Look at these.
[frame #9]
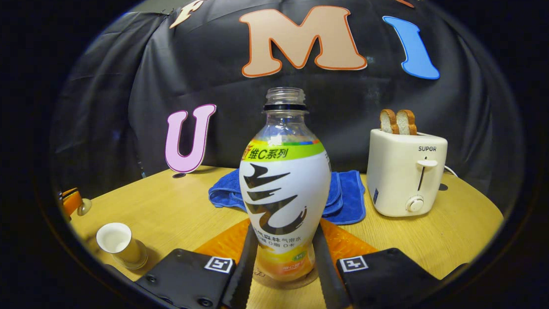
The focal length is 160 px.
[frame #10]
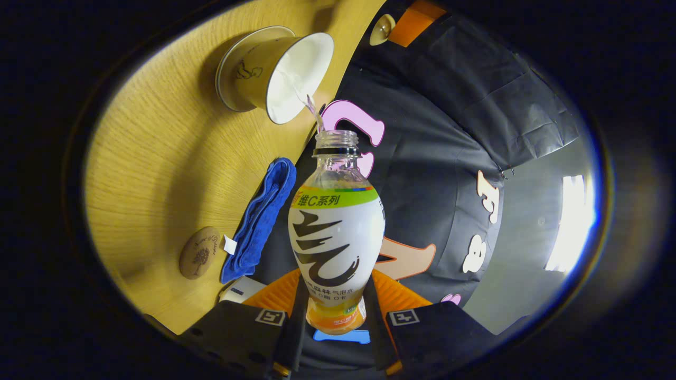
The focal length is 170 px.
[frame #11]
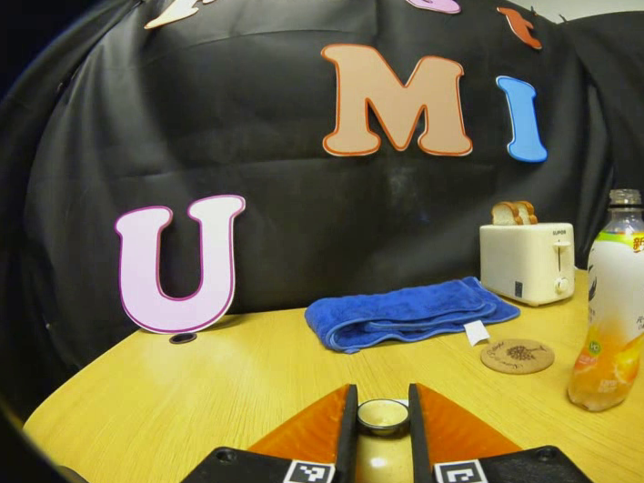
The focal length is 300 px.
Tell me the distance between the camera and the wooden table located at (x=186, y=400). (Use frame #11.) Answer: About 25.5cm.
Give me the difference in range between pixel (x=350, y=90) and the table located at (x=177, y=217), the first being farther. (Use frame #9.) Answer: About 8.0cm.
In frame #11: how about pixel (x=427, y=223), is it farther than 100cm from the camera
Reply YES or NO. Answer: NO.
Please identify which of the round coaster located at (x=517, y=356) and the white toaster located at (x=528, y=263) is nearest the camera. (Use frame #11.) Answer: The round coaster.
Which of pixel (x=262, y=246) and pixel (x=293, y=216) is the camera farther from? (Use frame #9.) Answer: Pixel (x=262, y=246).
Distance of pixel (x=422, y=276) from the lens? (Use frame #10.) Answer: About 60.3cm.
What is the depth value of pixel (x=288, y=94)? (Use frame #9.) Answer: About 9.1cm.
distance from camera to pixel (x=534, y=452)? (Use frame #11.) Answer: About 5.1cm.
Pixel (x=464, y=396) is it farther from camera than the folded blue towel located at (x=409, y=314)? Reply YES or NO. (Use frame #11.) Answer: NO.
